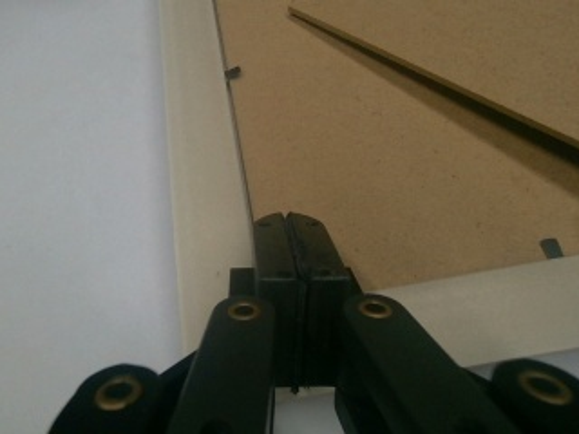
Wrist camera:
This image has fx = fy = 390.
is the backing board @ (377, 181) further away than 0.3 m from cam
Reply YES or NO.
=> NO
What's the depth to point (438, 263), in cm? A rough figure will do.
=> It's 12 cm away.
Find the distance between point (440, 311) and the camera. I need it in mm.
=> 102 mm or so.
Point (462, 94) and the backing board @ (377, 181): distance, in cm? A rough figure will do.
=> Straight line: 6 cm.
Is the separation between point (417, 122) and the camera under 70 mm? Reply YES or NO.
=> NO
